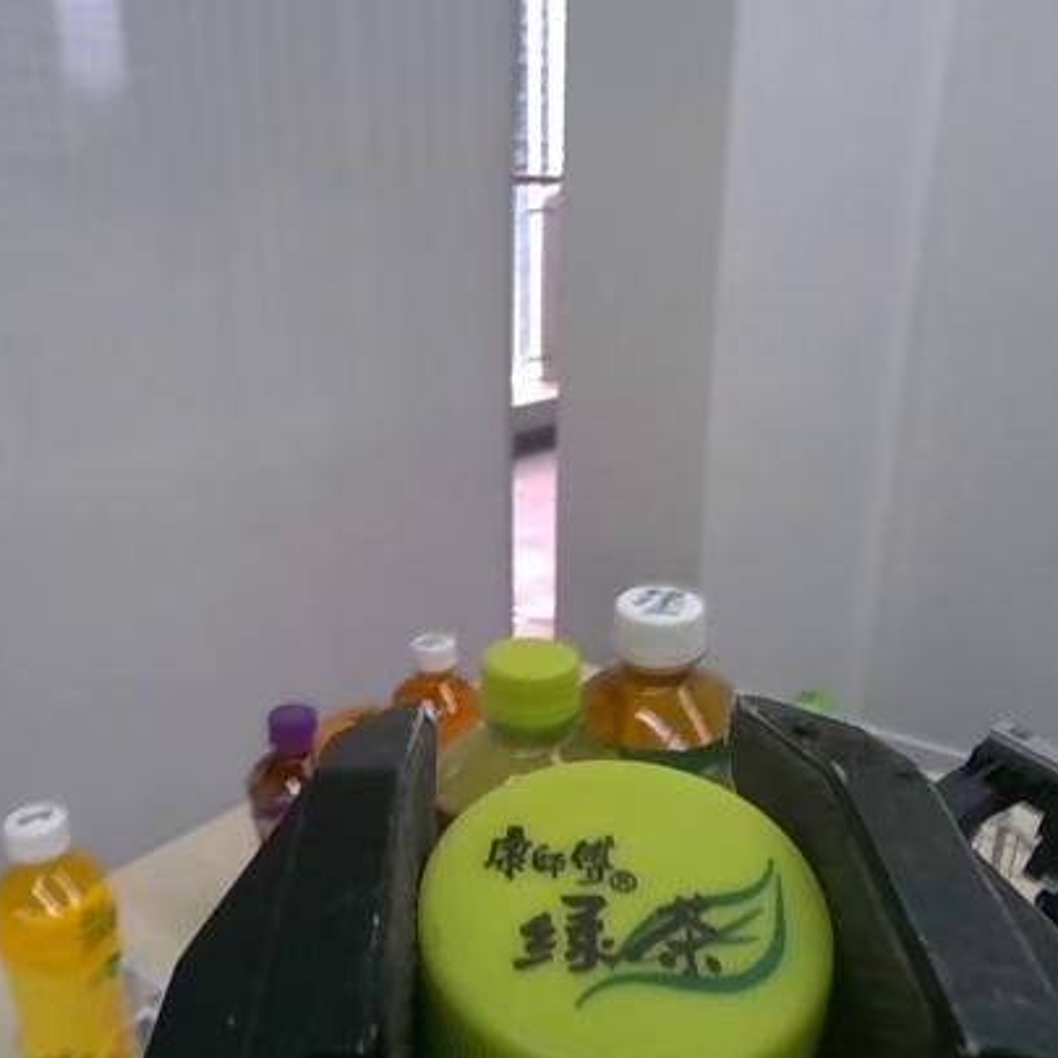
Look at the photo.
Please tell me the depth of the yellow bottle seen at column 56, row 941 as seen from the camera.
(1) 48.5 centimetres
(2) 11.9 centimetres
(3) 5.9 centimetres
(4) 24.0 centimetres
Answer: (1) 48.5 centimetres
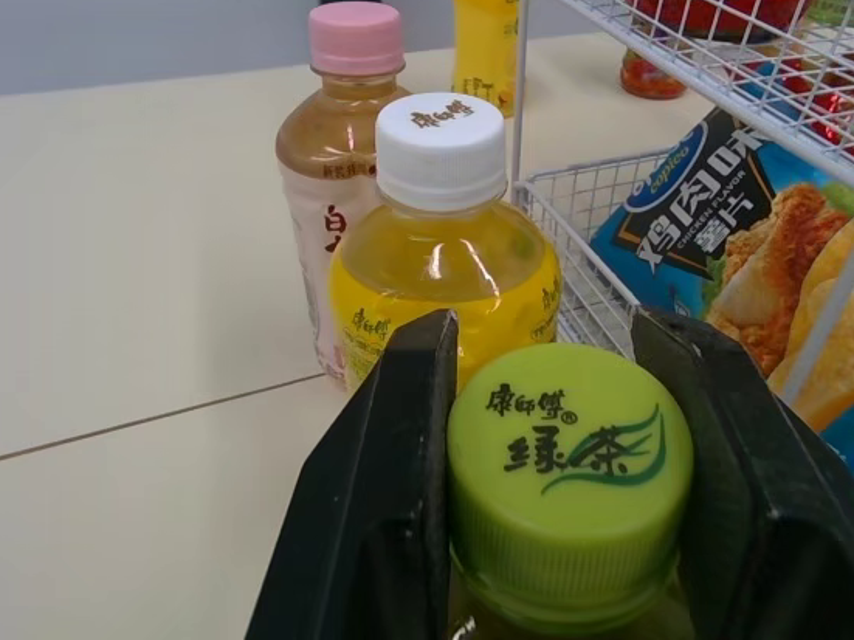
Please tell me the depth of the white cap seen at column 440, row 140 as seen from the camera.
(1) 23.9 centimetres
(2) 13.1 centimetres
Answer: (2) 13.1 centimetres
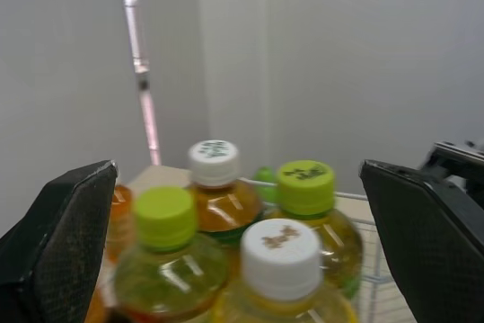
Please tell me the depth of the white cap seen at column 280, row 248 as seen from the camera.
(1) 6.6 centimetres
(2) 29.2 centimetres
(3) 3.1 centimetres
(4) 13.8 centimetres
Answer: (4) 13.8 centimetres
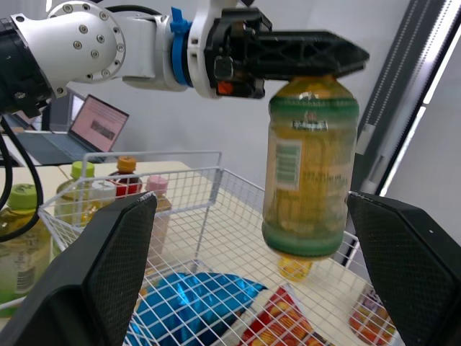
Please tell me the depth of the laptop seen at column 95, row 130 as seen from the camera.
(1) 110.0 centimetres
(2) 18.8 centimetres
(3) 33.9 centimetres
(4) 61.0 centimetres
Answer: (1) 110.0 centimetres
